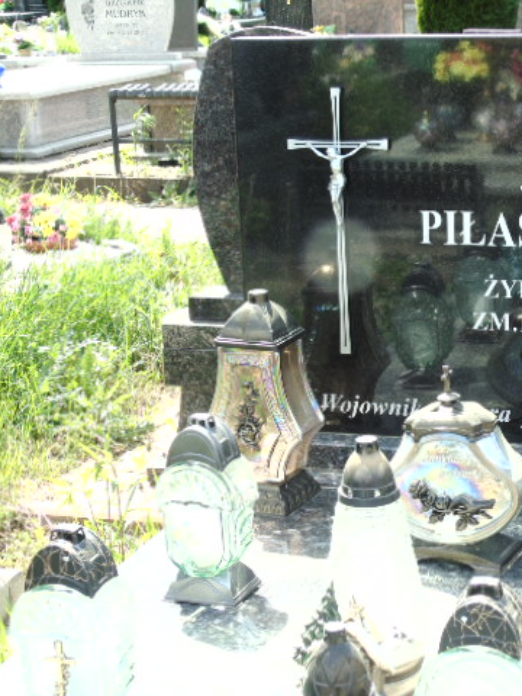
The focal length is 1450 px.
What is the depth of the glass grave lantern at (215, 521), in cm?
218.0
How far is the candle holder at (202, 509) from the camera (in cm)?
218.0
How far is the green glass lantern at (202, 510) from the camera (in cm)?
218.0
